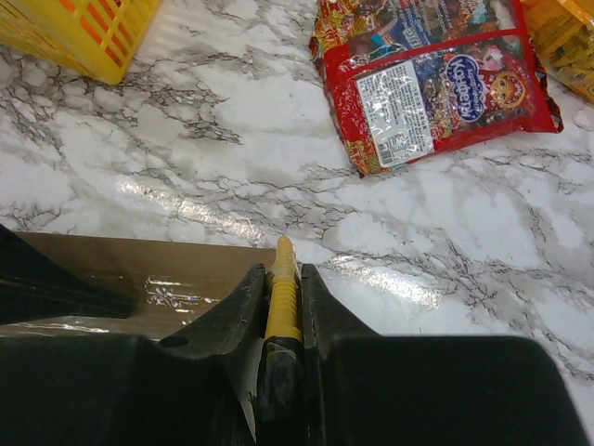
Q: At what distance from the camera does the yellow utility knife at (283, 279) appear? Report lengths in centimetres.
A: 12.8 cm
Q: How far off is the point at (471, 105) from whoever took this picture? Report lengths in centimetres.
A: 37.8 cm
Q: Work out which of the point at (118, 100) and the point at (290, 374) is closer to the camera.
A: the point at (290, 374)
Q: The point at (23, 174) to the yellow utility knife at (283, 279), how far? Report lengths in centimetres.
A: 42.5 cm
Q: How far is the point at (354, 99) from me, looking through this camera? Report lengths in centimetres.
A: 40.0 cm
